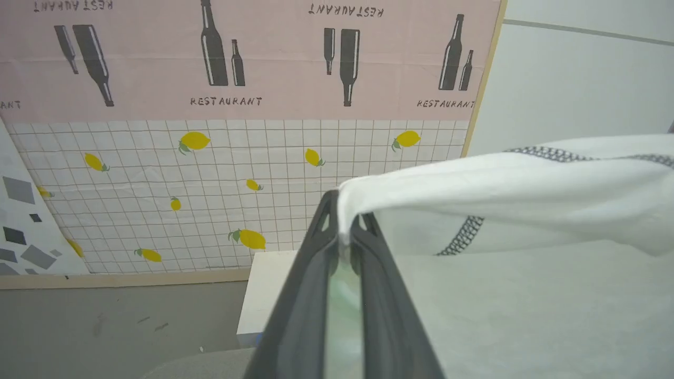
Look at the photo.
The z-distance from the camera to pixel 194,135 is 26 in.
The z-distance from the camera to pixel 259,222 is 33 in.
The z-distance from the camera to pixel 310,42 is 24 in.
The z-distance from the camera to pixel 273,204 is 32 in.
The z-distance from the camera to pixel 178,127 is 26 in.
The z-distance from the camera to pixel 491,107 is 31 in.
